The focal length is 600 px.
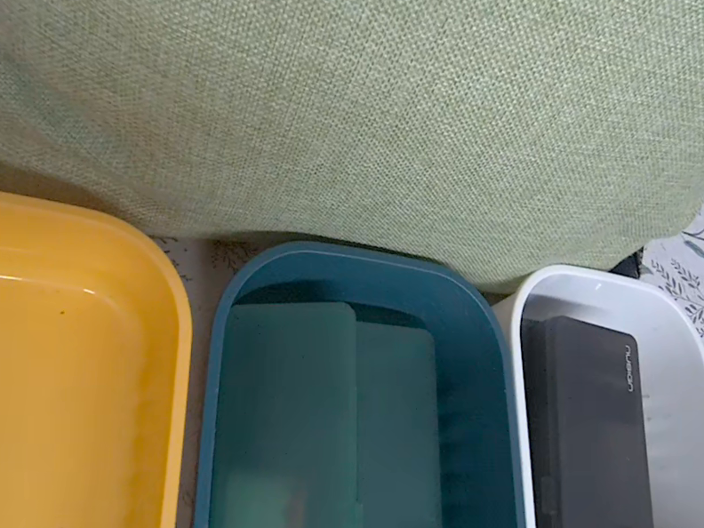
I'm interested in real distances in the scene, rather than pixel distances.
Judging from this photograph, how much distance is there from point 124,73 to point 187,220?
8.3 centimetres

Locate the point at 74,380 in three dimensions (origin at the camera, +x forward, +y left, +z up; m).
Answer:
(0.290, 0.133, -0.051)

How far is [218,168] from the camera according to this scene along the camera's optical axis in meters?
0.248

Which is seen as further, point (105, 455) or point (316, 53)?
point (105, 455)

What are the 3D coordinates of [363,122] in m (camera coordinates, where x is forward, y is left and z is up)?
(0.227, -0.004, 0.052)

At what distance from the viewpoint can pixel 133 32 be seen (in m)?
0.204

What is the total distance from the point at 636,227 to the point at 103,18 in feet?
0.896

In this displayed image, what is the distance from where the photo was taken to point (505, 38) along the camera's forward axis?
0.662 ft

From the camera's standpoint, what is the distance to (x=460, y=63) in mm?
207

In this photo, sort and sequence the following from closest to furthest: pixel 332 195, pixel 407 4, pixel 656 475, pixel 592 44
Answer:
pixel 407 4, pixel 592 44, pixel 332 195, pixel 656 475

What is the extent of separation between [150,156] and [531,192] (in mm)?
167

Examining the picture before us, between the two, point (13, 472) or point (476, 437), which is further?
point (476, 437)

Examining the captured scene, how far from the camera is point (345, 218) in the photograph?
0.929 feet

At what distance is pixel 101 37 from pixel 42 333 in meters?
0.144

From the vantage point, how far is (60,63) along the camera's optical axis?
224mm

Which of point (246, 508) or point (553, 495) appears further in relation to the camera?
point (553, 495)

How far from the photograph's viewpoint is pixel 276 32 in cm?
19.6

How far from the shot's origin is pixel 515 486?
1.000 ft

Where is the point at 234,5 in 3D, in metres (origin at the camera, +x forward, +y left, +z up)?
(0.190, 0.038, 0.079)

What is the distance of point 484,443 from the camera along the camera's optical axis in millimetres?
326

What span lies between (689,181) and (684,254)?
0.252m

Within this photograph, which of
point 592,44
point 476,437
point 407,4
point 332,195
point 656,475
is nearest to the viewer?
point 407,4
